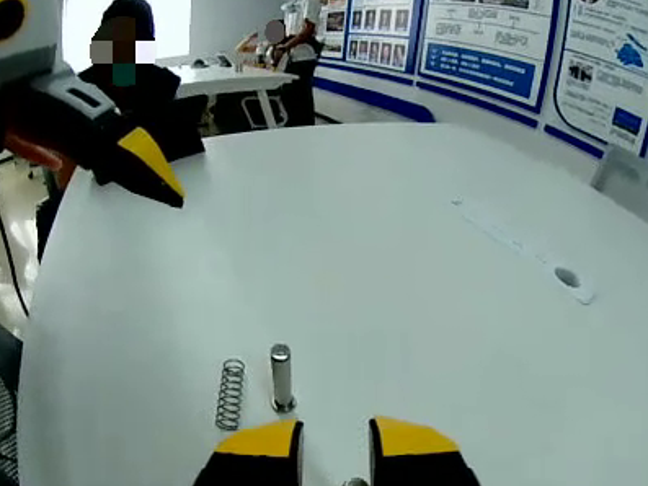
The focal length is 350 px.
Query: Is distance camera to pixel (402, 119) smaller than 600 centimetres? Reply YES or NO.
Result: YES
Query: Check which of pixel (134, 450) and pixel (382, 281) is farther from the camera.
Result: Pixel (382, 281)
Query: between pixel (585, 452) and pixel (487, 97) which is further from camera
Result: Pixel (487, 97)
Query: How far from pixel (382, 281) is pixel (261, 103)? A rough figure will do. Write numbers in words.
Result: Two hundred six centimetres
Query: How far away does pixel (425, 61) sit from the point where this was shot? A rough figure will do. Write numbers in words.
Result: Two hundred fifty-five centimetres
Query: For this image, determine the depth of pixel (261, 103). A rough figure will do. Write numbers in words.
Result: Two hundred ten centimetres
